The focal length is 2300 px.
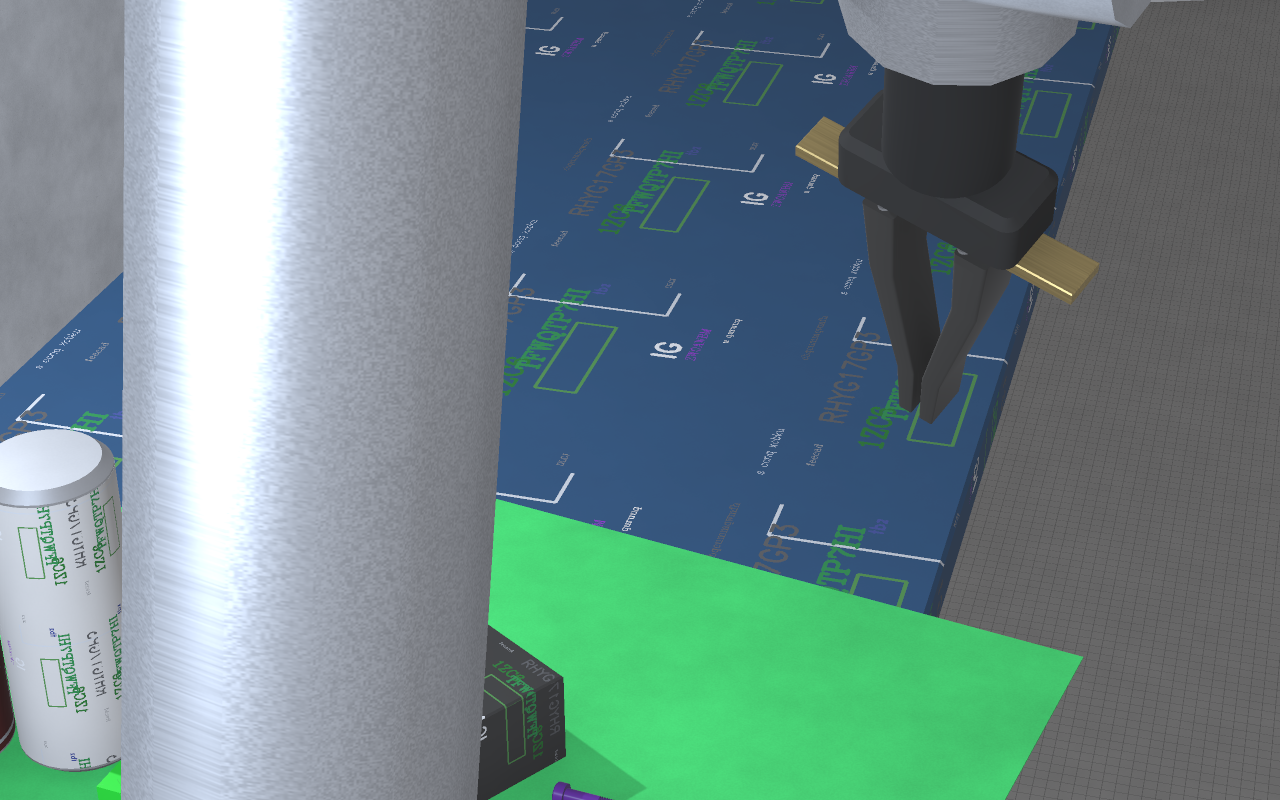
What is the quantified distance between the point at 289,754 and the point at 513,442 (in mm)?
685

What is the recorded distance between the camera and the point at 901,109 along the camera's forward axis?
0.761 meters

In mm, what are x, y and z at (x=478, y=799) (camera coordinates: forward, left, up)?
(905, 63, -157)

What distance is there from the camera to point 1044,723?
3.116 ft

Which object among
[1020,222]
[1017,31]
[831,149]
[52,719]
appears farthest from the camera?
[52,719]

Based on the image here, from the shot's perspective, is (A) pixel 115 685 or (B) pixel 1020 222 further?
(A) pixel 115 685

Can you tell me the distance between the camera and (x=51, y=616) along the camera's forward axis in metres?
0.884

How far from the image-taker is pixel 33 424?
1167 millimetres

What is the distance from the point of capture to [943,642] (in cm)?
99.9

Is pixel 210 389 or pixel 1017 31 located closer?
pixel 210 389

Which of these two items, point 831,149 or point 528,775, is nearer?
point 831,149

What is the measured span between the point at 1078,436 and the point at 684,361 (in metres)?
1.794

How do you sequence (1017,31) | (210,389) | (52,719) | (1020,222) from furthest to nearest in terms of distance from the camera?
1. (52,719)
2. (1020,222)
3. (1017,31)
4. (210,389)

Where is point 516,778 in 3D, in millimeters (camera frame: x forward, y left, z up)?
(916, 49, -151)

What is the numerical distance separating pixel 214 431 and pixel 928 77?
0.337 metres

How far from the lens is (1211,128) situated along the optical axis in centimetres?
376.7

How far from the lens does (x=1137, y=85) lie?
3927mm

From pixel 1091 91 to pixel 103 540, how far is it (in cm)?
86.6

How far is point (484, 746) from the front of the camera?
2.939 feet

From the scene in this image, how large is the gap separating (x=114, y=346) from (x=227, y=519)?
815 millimetres

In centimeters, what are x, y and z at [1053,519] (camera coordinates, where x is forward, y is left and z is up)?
(276.4, -49.6, -14.3)

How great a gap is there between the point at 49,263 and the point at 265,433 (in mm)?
1215

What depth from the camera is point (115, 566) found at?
0.893m
